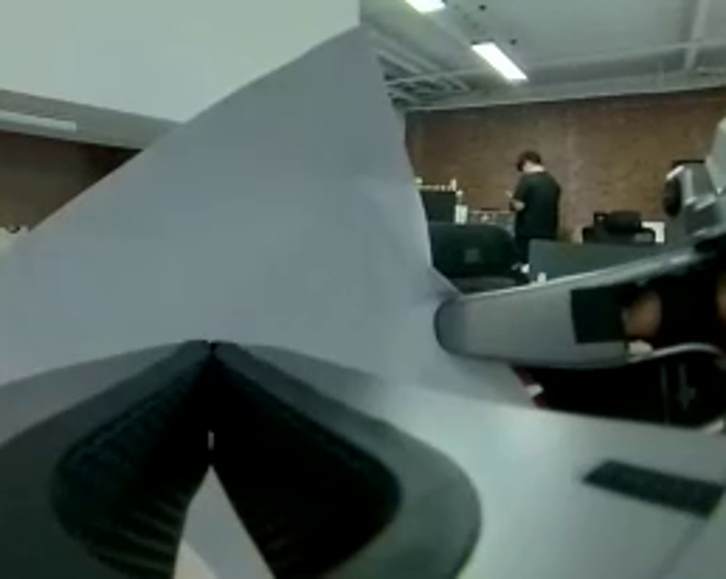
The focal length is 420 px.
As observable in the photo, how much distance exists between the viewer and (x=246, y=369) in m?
0.10

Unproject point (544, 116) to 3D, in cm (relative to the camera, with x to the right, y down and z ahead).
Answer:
(222.9, -185.6, 485.4)

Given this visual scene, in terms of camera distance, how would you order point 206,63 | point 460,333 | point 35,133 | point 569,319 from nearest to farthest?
point 569,319 < point 460,333 < point 35,133 < point 206,63

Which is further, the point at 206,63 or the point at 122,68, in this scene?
the point at 206,63

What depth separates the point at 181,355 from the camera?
10.5 cm

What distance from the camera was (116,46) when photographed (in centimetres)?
49.1

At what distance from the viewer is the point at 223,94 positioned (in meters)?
0.69

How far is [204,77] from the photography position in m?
0.64

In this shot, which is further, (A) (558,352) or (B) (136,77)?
(B) (136,77)

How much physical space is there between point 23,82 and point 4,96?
0.05 m

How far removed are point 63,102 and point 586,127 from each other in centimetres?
540.1

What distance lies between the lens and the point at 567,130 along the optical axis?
188.00 inches

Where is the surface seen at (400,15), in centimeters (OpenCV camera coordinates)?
(46.5, -226.6, 322.5)

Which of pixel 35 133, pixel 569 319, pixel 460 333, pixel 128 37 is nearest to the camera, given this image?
pixel 569 319

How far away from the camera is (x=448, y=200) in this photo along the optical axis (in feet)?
9.60

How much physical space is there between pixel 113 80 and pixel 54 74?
3.82 inches

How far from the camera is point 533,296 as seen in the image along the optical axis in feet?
0.56

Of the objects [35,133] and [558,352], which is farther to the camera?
[35,133]

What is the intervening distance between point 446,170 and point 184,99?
512.1 centimetres

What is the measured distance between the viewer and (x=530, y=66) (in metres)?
4.42

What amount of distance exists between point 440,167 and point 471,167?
1.291 feet

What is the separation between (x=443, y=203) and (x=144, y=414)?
297.1 cm

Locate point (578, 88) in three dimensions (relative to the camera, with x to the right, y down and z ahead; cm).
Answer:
(259.6, -206.6, 458.7)
